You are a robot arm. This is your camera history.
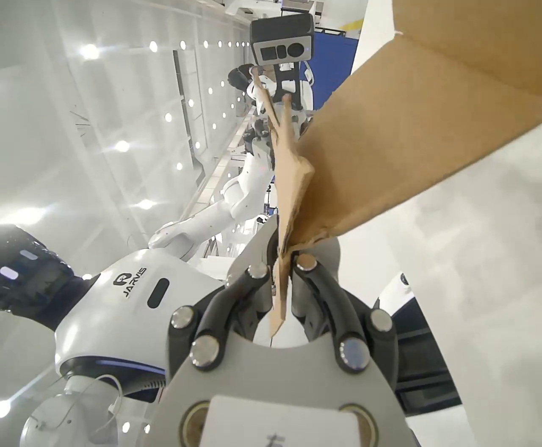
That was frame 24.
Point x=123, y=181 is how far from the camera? roughly 3825 millimeters
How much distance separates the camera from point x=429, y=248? roughly 259 millimeters
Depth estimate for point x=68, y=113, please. roughly 2777 millimeters
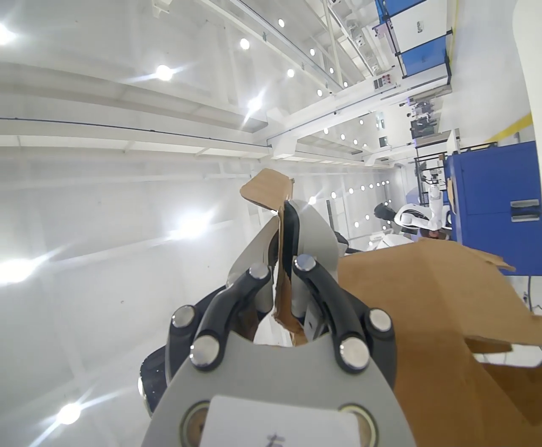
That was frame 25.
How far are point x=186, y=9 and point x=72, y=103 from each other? roughly 2296 millimeters
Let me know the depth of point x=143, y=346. roughly 2726 millimeters
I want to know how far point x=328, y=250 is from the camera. roughly 101 millimeters
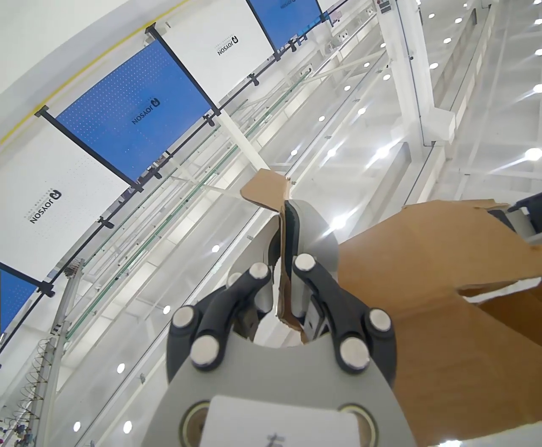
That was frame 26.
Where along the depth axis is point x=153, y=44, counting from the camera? roughly 2328 millimeters
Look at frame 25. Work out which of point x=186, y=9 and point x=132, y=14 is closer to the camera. point x=132, y=14
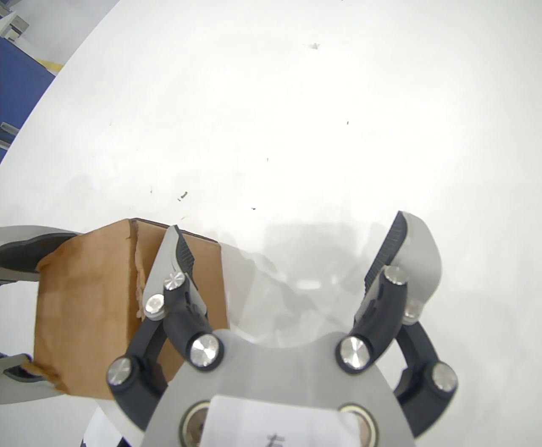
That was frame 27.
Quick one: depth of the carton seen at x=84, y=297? roughly 93 millimeters
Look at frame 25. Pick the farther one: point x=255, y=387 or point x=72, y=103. point x=72, y=103
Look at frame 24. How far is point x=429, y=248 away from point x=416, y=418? roughly 702 millimeters
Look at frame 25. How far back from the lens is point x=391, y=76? roughly 4221 millimeters
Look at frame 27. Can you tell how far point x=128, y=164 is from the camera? roughly 229 millimeters
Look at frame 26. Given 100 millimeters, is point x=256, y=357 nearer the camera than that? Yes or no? yes
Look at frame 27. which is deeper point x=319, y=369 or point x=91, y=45 point x=91, y=45
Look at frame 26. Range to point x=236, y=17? roughly 2788 millimeters
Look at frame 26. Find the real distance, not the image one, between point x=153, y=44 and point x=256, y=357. roughly 3492 millimeters
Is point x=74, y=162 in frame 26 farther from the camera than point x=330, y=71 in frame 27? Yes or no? yes
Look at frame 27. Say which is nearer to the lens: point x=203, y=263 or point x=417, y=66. point x=203, y=263
